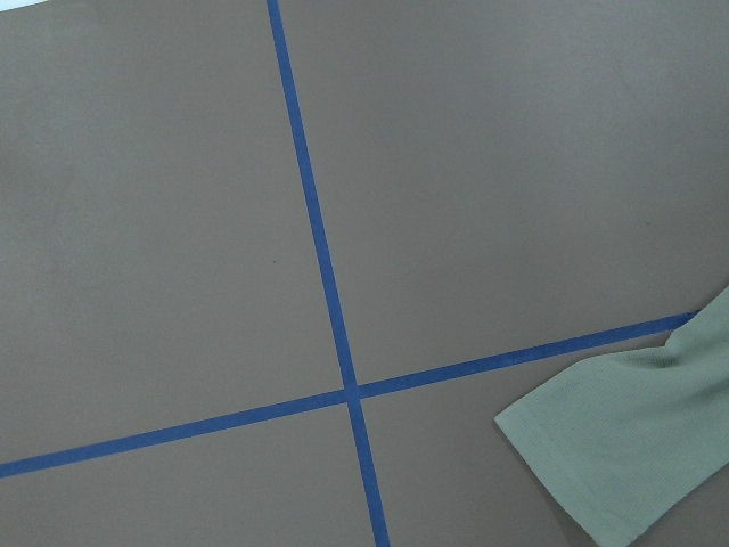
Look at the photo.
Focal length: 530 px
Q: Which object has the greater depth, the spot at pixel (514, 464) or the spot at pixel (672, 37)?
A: The spot at pixel (672, 37).
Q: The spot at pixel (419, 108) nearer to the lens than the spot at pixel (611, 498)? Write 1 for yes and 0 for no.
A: 0
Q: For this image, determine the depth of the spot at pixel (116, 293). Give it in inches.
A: 16.4 inches.
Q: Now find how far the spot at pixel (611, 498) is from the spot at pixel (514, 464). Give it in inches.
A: 2.7 inches.
